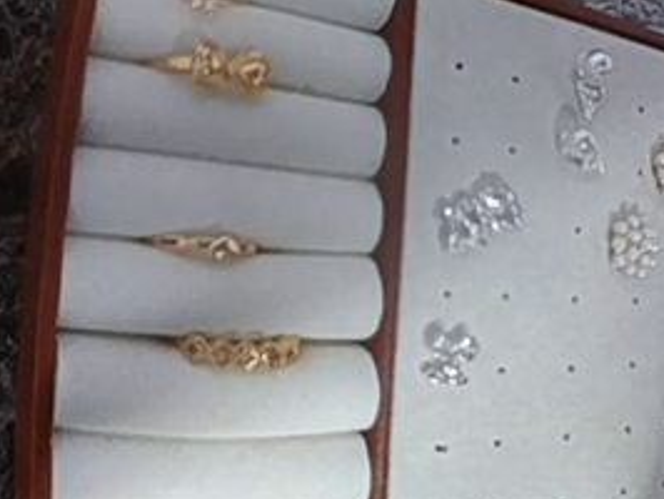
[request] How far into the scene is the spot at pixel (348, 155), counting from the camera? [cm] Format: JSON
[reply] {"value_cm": 15.1}
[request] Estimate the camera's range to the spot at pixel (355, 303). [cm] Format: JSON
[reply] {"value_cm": 15.0}
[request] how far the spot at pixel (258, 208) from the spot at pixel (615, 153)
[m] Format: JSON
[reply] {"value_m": 0.083}
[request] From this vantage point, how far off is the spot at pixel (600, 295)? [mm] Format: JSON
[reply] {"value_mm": 176}
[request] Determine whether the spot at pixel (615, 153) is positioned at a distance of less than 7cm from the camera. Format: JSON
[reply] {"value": false}
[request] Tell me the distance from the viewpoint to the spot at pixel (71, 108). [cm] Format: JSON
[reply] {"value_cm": 12.8}
